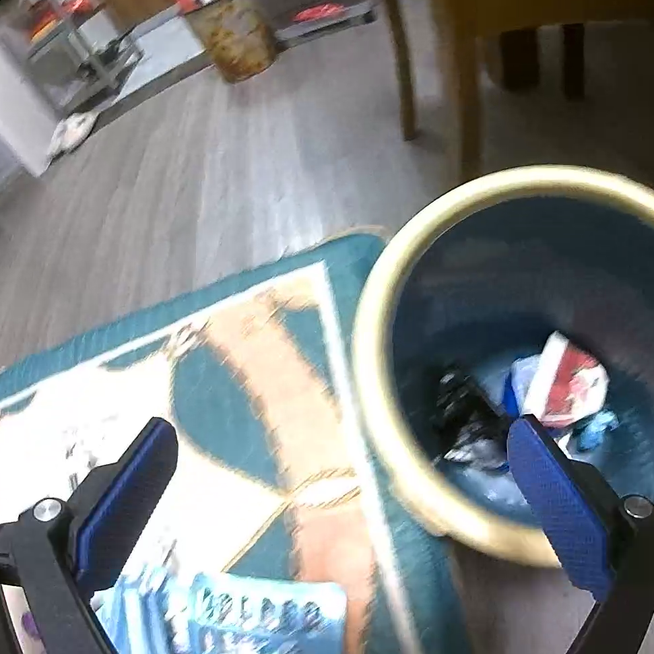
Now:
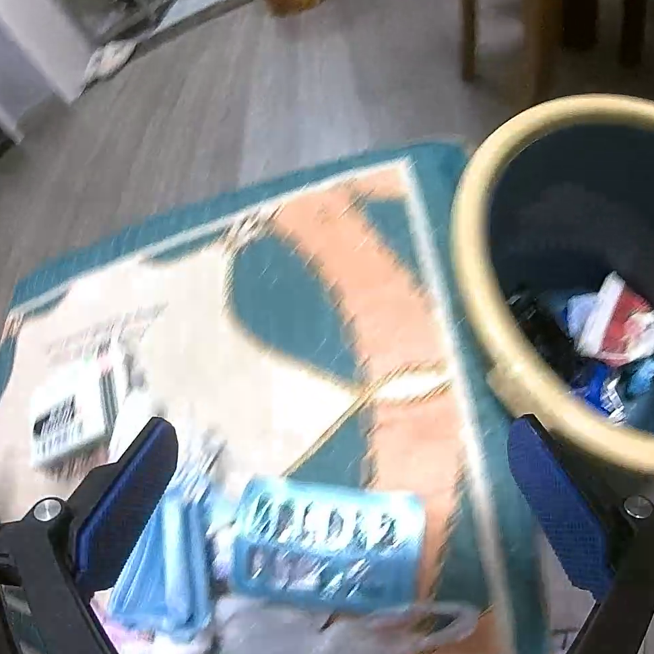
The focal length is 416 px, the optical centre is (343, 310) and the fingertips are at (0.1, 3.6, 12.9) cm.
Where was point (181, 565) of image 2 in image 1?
[144, 644]
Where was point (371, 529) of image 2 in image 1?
[300, 614]
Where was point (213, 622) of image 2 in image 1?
out of view
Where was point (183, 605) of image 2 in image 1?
out of view
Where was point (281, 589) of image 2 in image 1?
out of view
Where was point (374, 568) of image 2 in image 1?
[305, 646]
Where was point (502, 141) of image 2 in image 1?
[410, 239]
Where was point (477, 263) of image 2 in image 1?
[380, 371]
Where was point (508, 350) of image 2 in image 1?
[409, 457]
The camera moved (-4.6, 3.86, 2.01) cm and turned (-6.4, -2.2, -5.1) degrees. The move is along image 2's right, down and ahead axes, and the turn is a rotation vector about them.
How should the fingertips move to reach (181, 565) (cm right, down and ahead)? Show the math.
In image 1: (144, 644)
Lens distortion: too large to triangulate
Depth ≈ 18.5 cm
Right of the camera ≈ -8.9 cm
Down from the camera ≈ 14.1 cm
Offset = (right, down, depth) - fingertips = (-8.9, 14.1, 18.5) - (0.1, 3.6, 12.9) = (-9.0, 10.5, 5.6) cm
Would closing now pinch that exact spot? no
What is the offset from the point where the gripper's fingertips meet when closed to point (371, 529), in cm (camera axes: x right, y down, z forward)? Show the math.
In image 1: (300, 614)
Lens distortion: too large to triangulate
Depth ≈ 18.7 cm
Right of the camera ≈ 1.4 cm
Down from the camera ≈ 11.0 cm
Offset = (right, down, depth) - fingertips = (1.4, 11.0, 18.7) - (0.1, 3.6, 12.9) = (1.3, 7.4, 5.8) cm
Would closing now pinch that exact spot? no
